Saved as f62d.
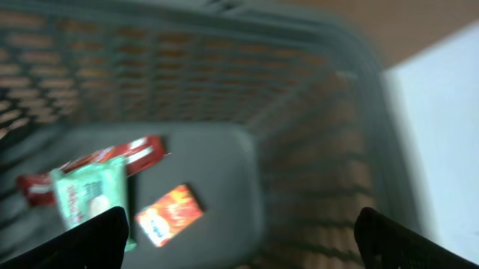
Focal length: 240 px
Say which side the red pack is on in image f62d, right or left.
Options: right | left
left
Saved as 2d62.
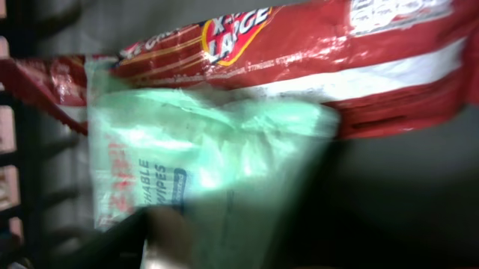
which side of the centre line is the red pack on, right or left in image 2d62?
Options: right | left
right
